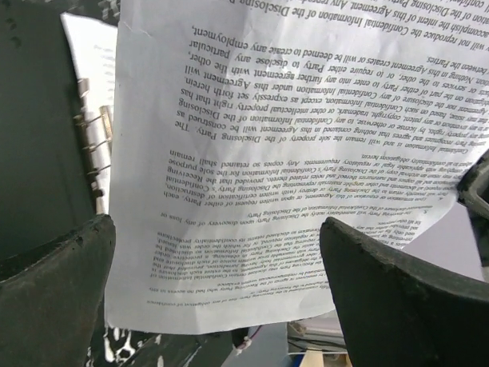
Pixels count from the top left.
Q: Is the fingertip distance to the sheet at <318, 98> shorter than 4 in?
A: yes
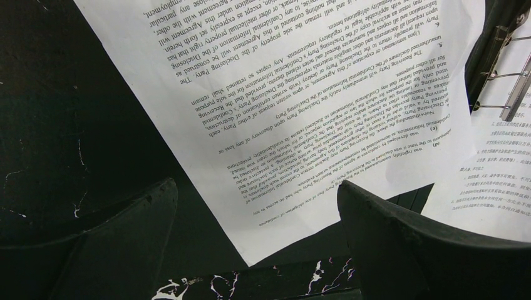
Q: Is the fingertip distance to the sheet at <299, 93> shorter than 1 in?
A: no
